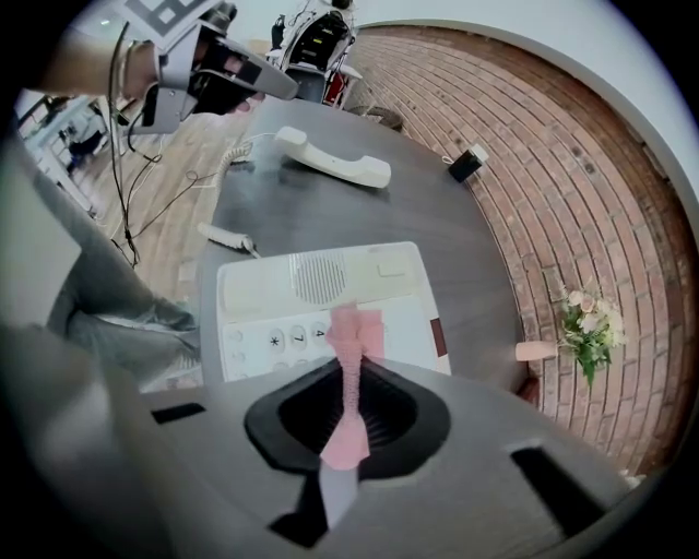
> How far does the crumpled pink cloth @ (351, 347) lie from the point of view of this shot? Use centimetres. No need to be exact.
Approximately 10 cm
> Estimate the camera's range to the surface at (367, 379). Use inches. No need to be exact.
Approximately 3 in
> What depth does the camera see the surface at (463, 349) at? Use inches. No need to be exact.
Approximately 10 in
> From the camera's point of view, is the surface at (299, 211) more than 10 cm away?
Yes
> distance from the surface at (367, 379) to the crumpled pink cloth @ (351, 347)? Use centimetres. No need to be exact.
Approximately 2 cm
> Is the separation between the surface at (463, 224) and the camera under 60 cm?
Yes
